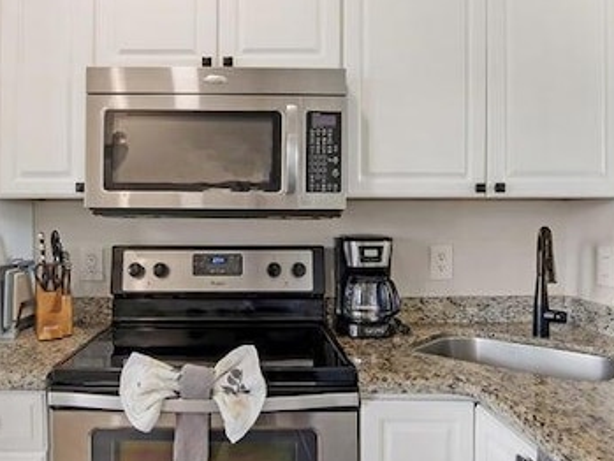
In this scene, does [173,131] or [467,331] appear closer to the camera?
[173,131]

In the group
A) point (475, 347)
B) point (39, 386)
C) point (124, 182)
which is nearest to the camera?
point (39, 386)

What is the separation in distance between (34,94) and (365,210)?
49.5 inches

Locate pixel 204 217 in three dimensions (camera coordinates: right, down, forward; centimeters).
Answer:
(-38, -5, 206)

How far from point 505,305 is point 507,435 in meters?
0.94

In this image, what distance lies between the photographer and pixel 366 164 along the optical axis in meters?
1.93

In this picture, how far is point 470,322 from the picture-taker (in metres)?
2.25

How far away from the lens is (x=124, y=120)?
5.68 feet

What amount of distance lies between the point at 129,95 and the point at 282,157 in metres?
0.52

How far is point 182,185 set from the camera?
1.76 metres

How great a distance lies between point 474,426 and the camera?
1.55 m

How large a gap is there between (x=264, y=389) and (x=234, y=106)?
86 centimetres

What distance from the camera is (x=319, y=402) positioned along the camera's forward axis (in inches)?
59.1

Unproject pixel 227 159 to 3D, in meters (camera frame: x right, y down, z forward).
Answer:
(-0.26, -0.23, 1.79)

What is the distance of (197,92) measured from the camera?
176 centimetres

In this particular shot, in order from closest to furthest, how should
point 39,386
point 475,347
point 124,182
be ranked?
point 39,386 → point 124,182 → point 475,347

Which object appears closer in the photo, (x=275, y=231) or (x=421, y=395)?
(x=421, y=395)

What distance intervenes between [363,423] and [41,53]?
1.53 meters

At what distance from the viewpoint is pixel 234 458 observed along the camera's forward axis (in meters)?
1.49

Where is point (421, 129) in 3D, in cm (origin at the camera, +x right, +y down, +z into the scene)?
(37, -34, 194)

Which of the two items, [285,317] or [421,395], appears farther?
[285,317]

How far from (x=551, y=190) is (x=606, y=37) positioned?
527 millimetres

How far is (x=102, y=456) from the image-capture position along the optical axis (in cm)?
145
